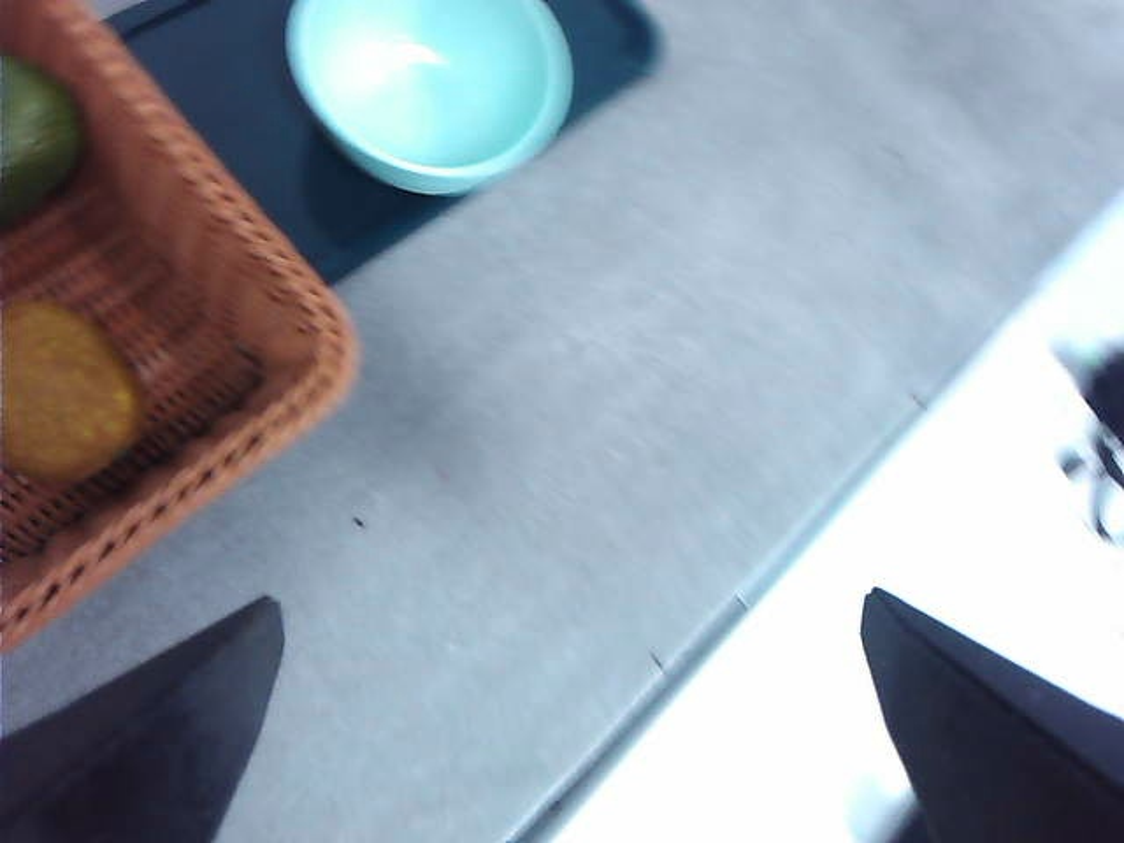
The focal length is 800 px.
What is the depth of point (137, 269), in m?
0.35
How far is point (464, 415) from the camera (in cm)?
39.0
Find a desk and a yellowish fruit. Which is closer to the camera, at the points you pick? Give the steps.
Desk: pixel (703, 350), depth ≈ 43.4 cm
Yellowish fruit: pixel (64, 390), depth ≈ 29.4 cm
Comparison: 29.4 < 43.4
Answer: yellowish fruit
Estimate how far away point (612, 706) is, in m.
0.38
